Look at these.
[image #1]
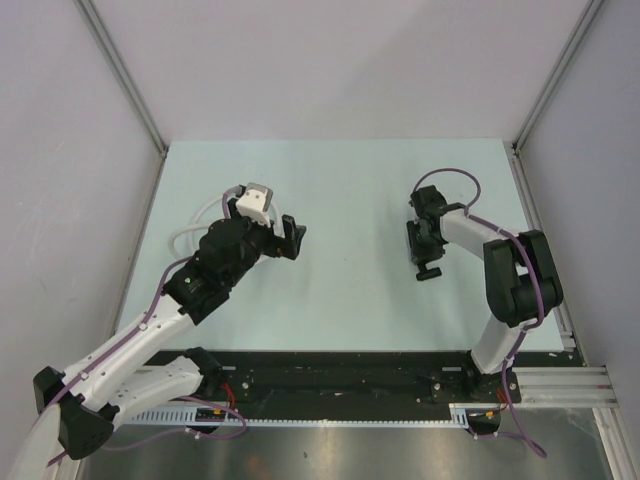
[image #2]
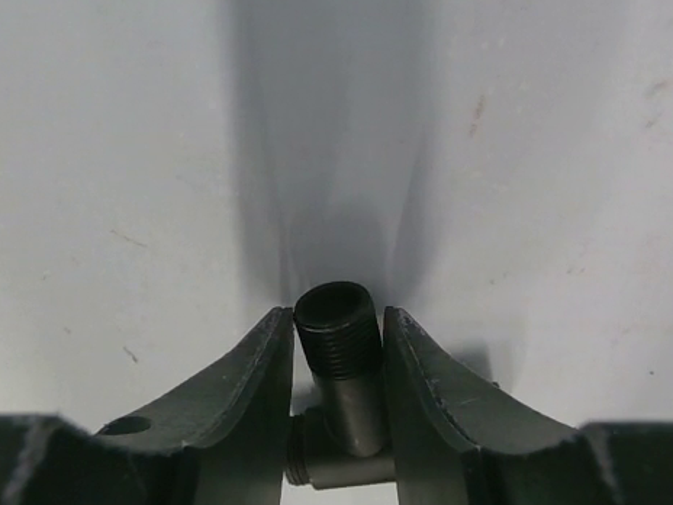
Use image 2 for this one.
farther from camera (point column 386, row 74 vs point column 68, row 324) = Point column 68, row 324.
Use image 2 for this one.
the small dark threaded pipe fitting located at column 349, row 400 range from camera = 14.5 centimeters.
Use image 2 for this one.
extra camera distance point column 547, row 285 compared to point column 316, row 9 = 3.6 centimeters.
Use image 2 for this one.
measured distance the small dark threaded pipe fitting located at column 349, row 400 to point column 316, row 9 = 9.2 centimeters.
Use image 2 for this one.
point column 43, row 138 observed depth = 12.9 centimeters.
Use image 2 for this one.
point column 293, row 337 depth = 14.1 centimeters.
